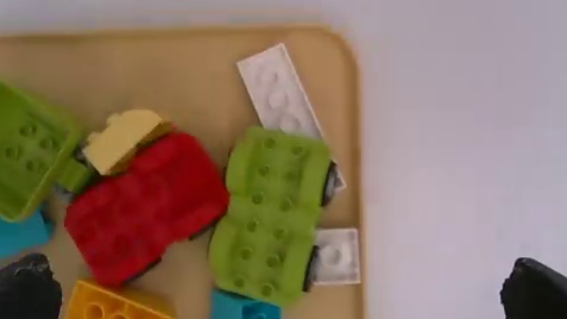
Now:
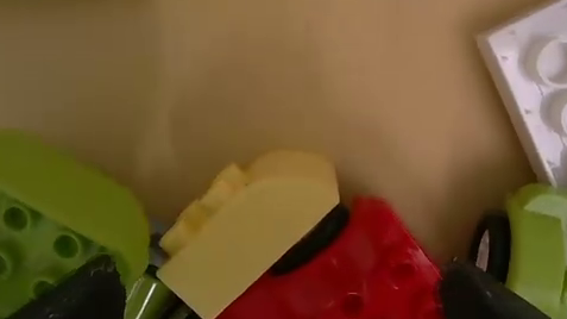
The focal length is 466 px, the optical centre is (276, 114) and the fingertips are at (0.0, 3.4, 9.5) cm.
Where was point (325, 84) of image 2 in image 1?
[175, 83]
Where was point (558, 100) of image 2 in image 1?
[270, 94]
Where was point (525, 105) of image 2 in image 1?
[257, 96]
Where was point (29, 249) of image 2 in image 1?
[27, 145]
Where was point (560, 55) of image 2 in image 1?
[271, 75]
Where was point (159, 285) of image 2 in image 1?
[84, 169]
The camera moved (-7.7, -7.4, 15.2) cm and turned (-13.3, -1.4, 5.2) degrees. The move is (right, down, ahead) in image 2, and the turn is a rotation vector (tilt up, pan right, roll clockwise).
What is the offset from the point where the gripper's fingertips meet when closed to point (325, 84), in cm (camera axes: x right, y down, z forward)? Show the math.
Match in image 1: (175, 83)
Lens distortion: small
Without the rotation = (175, 83) rotated by (13.3, 1.4, -5.2) degrees = (175, -19)
Shift in x = 175 - 325 = -150 px
Pixels from centre = 175 - 276 = -101 px
Depth = (focal length × move right - pixels from centre × move ahead) / shift = (466 × (-7.7) - (-101) × 15.2) / (-150) = (-3588.2 - (-1535.2)) / (-150) = -2053 / (-150) = 13.7 cm
Right of the camera = (x - centre x) × depth / focal length = (325 - 276) × 13.7 / 466 = 1.4 cm
Down from the camera = (y - centre y) × depth / focal length = (84 - 114) × 13.7 / 466 = -0.9 cm
Offset = (right, down, depth) - fingertips = (1.4, -0.9, 13.7) - (0.0, 3.4, 9.5) = (1.4, -4.3, 4.2) cm
Would closing now pinch that exact spot? no
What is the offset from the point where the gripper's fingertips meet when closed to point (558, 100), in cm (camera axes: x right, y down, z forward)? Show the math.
Match in image 1: (270, 94)
Lens distortion: small
Without the rotation = (270, 94) rotated by (13.3, 1.4, -5.2) degrees = (275, -17)
Shift in x = 275 - 558 = -283 px
Pixels from centre = 275 - 276 = -1 px
Depth = (focal length × move right - pixels from centre × move ahead) / shift = (466 × (-7.7) - (-1) × 15.2) / (-283) = (-3588.2 - (-15.2)) / (-283) = -3573 / (-283) = 12.6 cm
Right of the camera = (x - centre x) × depth / focal length = (558 - 276) × 12.6 / 466 = 7.6 cm
Down from the camera = (y - centre y) × depth / focal length = (100 - 114) × 12.6 / 466 = -0.4 cm
Offset = (right, down, depth) - fingertips = (7.6, -0.4, 12.6) - (0.0, 3.4, 9.5) = (7.6, -3.8, 3.1) cm
Would closing now pinch that exact spot? no
